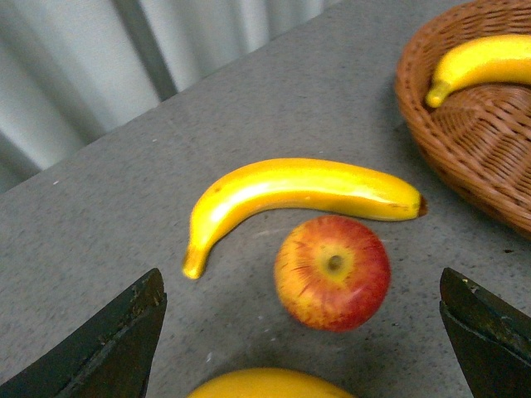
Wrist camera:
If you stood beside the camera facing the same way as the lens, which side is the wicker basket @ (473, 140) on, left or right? right
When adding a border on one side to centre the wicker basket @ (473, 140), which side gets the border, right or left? right
